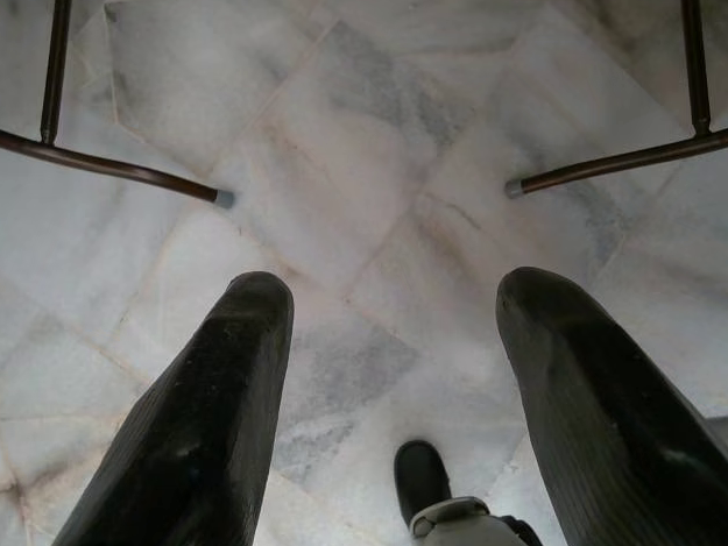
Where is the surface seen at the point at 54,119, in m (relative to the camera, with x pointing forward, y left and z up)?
(0.604, 0.394, 0.196)

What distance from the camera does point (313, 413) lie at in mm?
662

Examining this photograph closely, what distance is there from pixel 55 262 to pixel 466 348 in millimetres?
624

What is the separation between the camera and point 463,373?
26.11 inches

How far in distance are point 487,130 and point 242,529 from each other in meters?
0.73

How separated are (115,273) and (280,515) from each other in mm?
422

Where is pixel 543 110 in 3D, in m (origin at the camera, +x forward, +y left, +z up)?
(0.731, -0.278, 0.252)

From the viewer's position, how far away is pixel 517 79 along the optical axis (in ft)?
2.44

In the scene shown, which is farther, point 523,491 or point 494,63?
point 494,63

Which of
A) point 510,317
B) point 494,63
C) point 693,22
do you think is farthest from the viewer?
point 494,63

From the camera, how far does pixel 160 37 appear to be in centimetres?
78.3

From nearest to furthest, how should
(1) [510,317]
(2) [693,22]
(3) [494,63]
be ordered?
(1) [510,317], (2) [693,22], (3) [494,63]

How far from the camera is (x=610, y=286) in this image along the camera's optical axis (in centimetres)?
68.1

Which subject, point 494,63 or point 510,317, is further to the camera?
point 494,63

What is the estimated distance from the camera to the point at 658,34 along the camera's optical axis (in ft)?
2.57

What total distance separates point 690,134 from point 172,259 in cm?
80.9

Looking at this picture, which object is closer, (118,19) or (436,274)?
(436,274)

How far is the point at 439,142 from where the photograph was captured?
72.1cm

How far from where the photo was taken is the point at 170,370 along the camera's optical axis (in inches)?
2.51

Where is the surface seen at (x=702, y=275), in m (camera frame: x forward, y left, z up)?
(0.680, -0.490, -0.003)

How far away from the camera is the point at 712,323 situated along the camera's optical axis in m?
0.67

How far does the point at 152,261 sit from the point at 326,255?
0.860 feet

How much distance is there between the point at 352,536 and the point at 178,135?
25.18 inches
